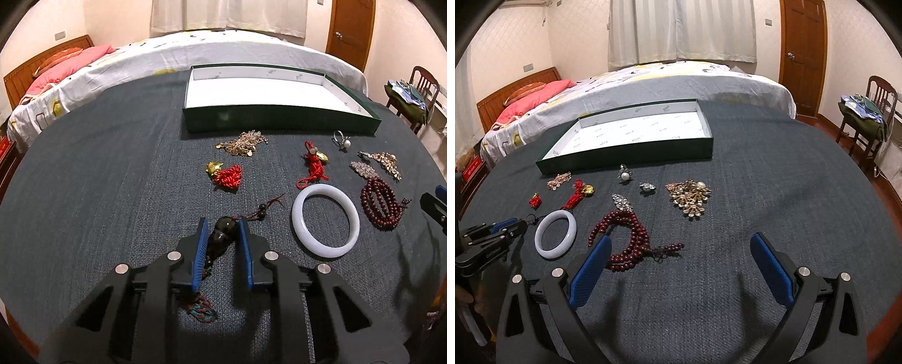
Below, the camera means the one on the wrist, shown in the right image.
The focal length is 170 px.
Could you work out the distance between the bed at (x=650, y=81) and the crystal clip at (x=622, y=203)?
roughly 51.8 cm
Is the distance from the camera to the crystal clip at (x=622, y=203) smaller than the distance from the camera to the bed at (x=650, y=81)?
Yes.
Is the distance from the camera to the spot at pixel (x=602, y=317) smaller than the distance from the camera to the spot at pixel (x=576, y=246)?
Yes.
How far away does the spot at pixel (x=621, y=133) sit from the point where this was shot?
Maybe 34.4 cm.
